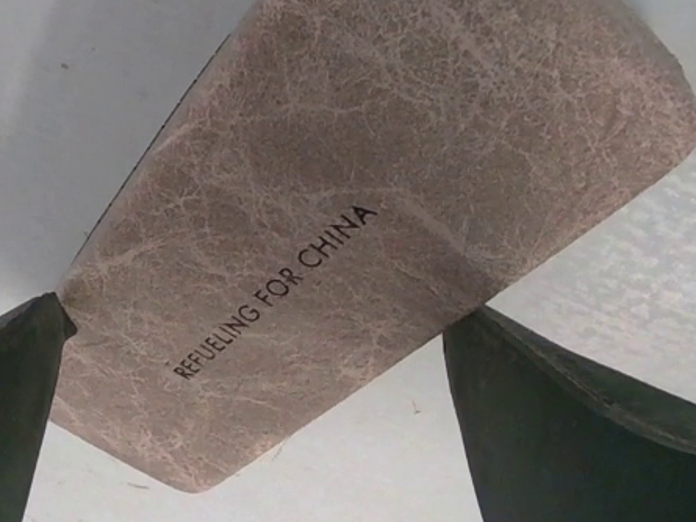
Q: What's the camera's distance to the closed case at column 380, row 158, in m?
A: about 0.11 metres
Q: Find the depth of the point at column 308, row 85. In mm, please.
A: about 102 millimetres
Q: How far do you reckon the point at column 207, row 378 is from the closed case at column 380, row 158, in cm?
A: about 7 centimetres
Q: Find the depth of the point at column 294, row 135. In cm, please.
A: about 11 centimetres
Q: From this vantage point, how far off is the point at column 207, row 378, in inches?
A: about 6 inches
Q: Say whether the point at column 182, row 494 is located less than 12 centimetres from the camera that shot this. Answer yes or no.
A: no
